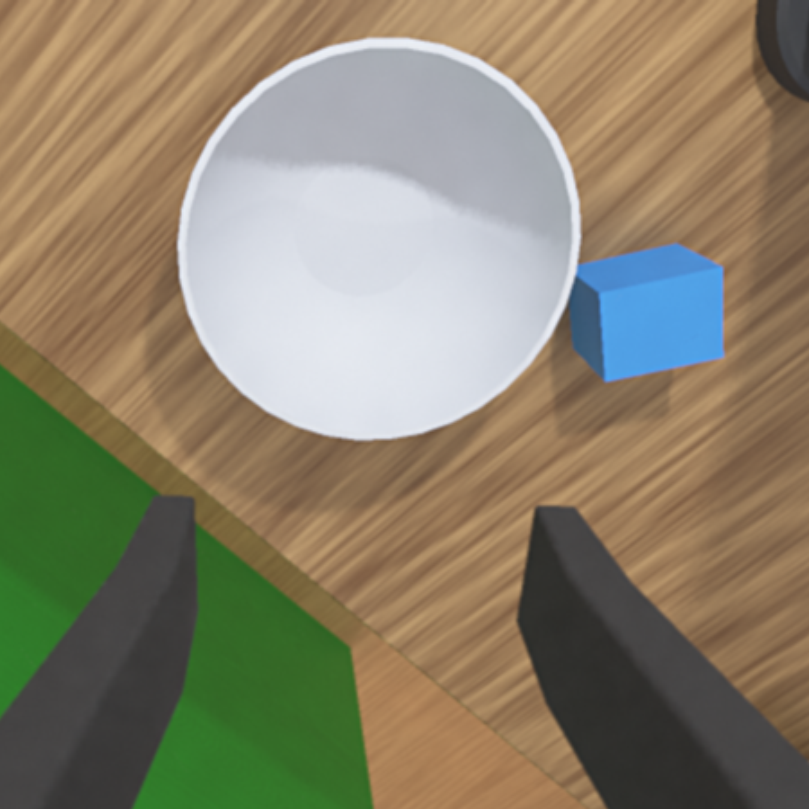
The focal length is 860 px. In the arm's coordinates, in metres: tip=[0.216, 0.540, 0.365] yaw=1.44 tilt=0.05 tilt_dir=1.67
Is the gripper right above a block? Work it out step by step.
Block: at (646, 311)
Where the gripper would land: (295, 208)
Error right in the picture ≈ 0.155 m
Error up in the picture ≈ -0.035 m
Picture right, in the arm's axes = (cos(yaw), sin(yaw)) = (cos(1.44), sin(1.44)) = (0.130, 0.991)
Picture up, in the arm's axes = (-sin(yaw), cos(yaw)) = (-0.991, 0.130)
Move = error right · picture right + error up · picture up = 0.155 · (0.130, 0.991) + (-0.035) · (-0.991, 0.130) = (0.055, 0.149) m
New position = tip + move = (0.216, 0.540) + (0.055, 0.149) = (0.271, 0.689) m
Distance to move = √(0.055² + 0.149²) = 0.159 m
Lined up (within 0.02 m)? 0.159 ≥ 0.02, so no
